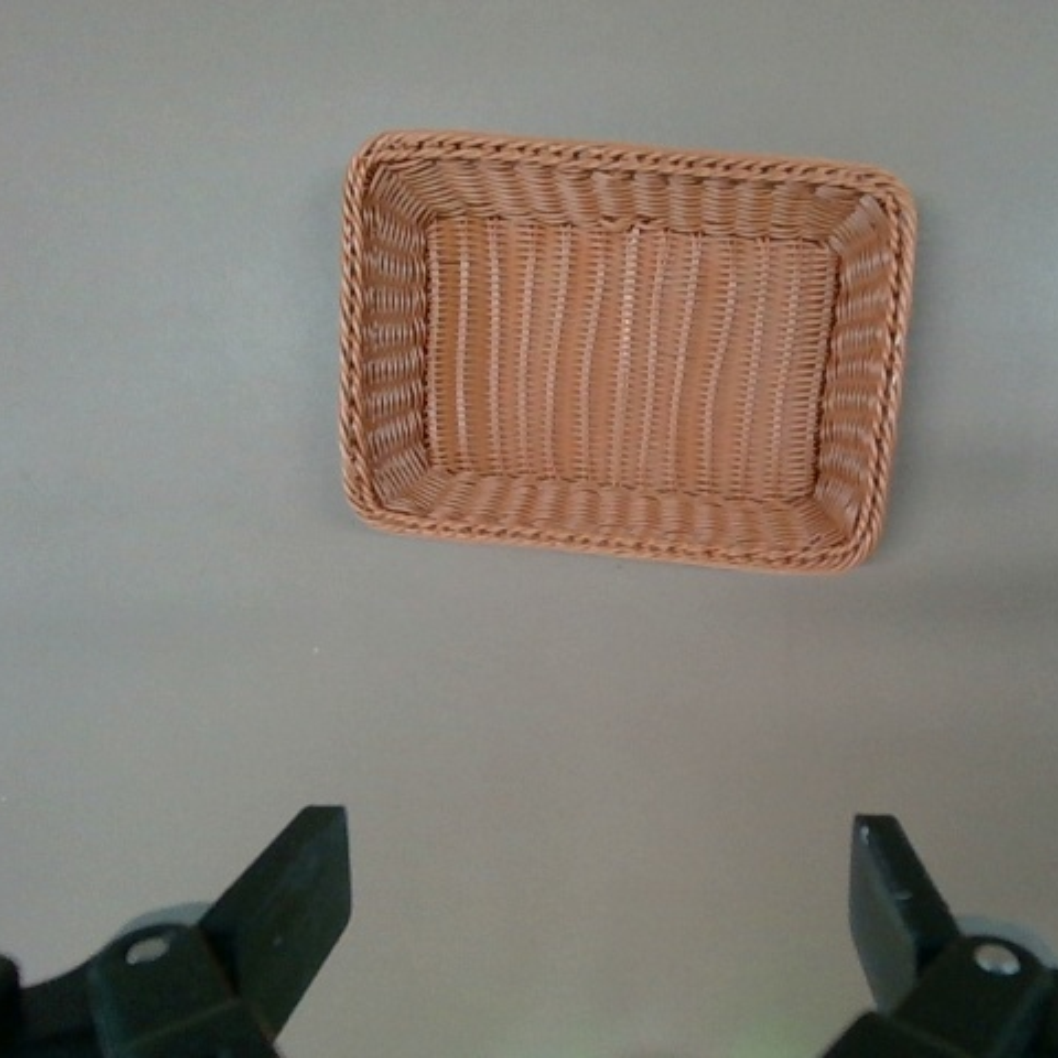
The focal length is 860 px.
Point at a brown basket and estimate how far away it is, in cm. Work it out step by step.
Position in the image: (386, 331)
Endpoints: (343, 329), (901, 374)
Apparent size = √((901 - 343)² + (374 - 329)²) = 560 px
Actual size ≈ 34.3 cm
Depth = focal length × actual size / apparent size = 860 × 34.3 / 560 = 52.7 cm
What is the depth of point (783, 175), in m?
0.498
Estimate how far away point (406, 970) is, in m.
0.676
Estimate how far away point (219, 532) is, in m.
0.621
